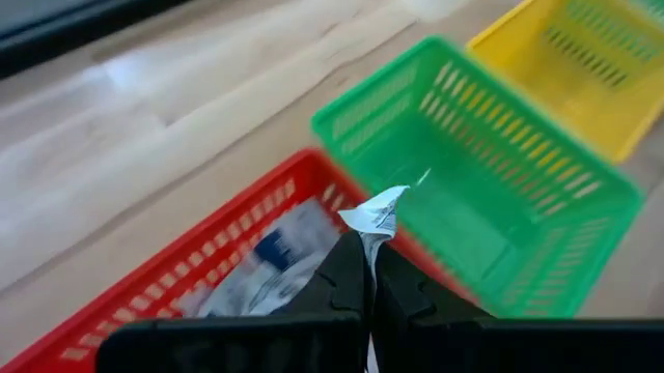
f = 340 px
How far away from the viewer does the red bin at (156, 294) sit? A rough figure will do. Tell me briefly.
15 cm or so.

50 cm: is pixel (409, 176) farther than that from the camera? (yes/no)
no

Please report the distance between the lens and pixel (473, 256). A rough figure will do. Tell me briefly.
About 21 cm.

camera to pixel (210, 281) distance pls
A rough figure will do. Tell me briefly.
Depth: 17 cm.

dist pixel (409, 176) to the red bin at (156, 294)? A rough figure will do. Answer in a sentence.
They're about 16 cm apart.

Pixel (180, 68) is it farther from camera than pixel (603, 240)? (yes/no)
yes

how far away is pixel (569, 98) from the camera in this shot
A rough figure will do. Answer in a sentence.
The depth is 28 cm.

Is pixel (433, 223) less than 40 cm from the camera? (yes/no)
yes

